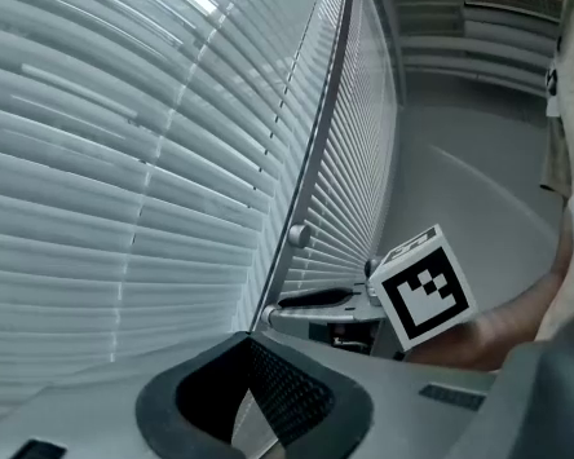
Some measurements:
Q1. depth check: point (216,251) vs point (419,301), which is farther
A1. Point (216,251).

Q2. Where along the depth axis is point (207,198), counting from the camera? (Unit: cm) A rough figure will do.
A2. About 19 cm.

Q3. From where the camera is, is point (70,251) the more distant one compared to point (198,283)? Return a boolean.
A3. False

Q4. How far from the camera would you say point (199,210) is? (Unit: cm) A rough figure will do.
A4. About 19 cm.

